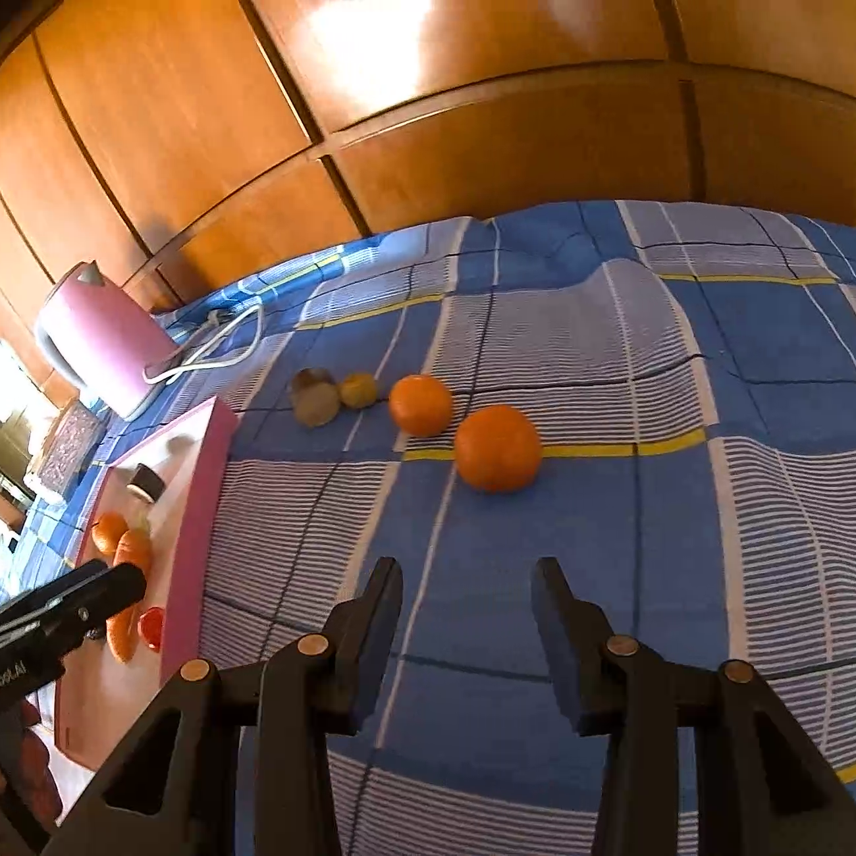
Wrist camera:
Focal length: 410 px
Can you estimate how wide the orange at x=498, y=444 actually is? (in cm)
4.0 cm
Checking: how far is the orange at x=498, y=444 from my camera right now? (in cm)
17.7 cm
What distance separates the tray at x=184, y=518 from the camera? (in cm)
21.1 cm
